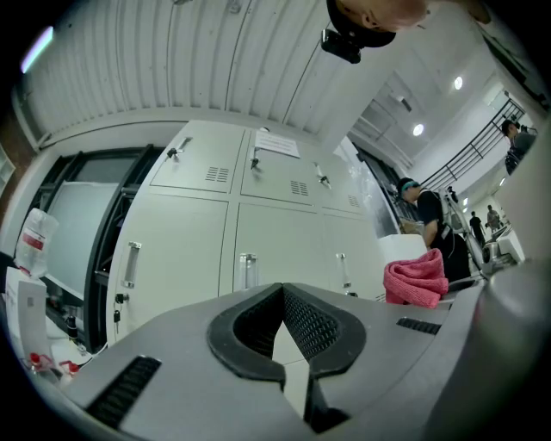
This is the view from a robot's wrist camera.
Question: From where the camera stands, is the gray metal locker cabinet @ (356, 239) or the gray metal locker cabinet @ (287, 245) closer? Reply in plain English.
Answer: The gray metal locker cabinet @ (287, 245) is in front.

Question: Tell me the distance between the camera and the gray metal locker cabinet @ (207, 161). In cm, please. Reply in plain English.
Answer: It's roughly 40.0 cm from the lens.

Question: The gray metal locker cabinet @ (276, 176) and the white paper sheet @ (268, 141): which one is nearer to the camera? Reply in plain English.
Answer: The gray metal locker cabinet is nearer the lens.

